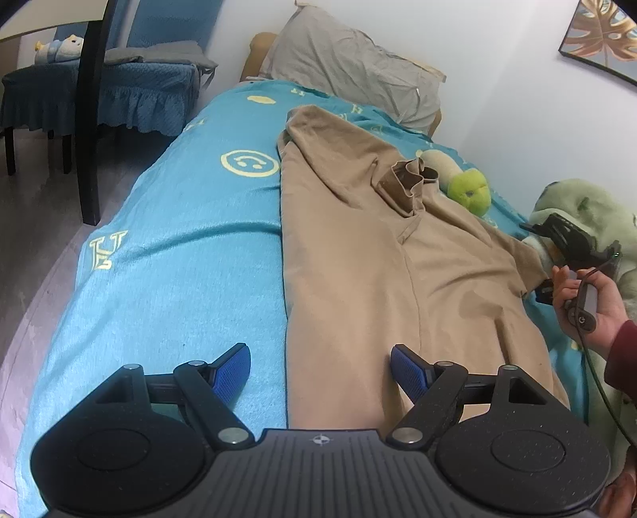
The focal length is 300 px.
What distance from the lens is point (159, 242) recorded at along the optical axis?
20.5 centimetres

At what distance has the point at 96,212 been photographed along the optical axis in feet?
2.20

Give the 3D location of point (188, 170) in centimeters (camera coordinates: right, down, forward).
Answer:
(-15.4, -12.4, 30.1)

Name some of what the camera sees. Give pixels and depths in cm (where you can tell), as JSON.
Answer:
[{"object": "large green plush toy", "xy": [589, 207]}, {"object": "blue-covered chair", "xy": [120, 88], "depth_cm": 63.2}, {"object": "turquoise bed cover", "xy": [179, 247], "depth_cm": 21.3}, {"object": "grey pillow", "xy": [350, 68], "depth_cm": 85.1}, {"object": "dark post", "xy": [90, 120]}, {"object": "tan shirt", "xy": [358, 259], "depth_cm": 26.0}]

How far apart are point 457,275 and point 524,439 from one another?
0.929 feet

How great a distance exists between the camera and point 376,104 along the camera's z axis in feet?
3.05

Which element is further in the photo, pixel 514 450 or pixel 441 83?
pixel 441 83

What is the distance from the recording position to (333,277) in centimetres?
22.9

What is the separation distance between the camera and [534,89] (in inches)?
33.25

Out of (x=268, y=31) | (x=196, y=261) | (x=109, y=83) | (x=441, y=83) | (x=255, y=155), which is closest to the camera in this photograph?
(x=196, y=261)

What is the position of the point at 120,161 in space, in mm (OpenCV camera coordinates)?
(-806, -468, 915)

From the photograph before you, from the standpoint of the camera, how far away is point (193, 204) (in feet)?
0.84

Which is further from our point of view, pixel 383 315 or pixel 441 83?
pixel 441 83

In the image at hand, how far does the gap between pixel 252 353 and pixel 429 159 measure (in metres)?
0.64

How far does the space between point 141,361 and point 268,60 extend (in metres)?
1.10

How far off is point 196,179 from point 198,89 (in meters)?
0.79

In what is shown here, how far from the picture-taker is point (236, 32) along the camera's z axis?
2.876ft

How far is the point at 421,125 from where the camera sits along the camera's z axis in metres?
1.02
